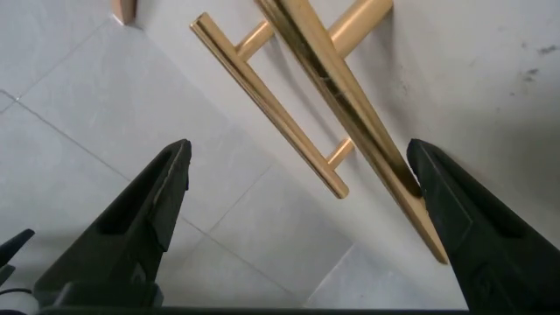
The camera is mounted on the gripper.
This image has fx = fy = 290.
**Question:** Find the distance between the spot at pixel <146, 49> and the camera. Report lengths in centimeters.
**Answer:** roughly 48.4 cm

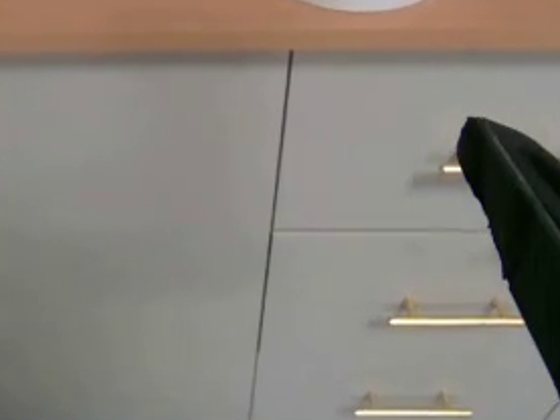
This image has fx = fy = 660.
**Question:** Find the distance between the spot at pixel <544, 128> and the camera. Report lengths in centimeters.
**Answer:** roughly 47.8 cm

